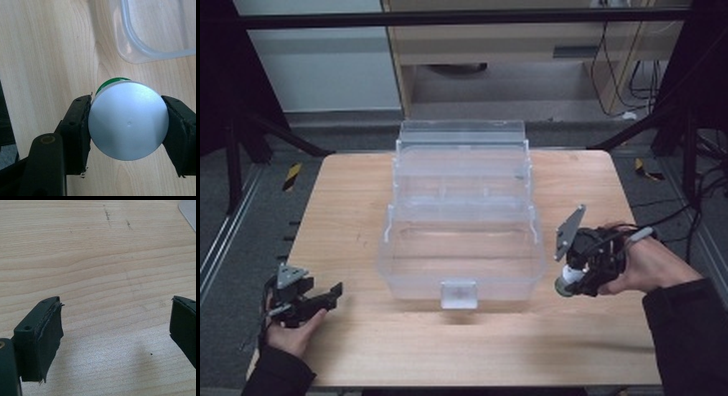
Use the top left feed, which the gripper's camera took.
grip width for the small cylinder located at [127, 120] ... 1.5 inches
measured depth of the small cylinder located at [127, 120] ... 3.4 inches
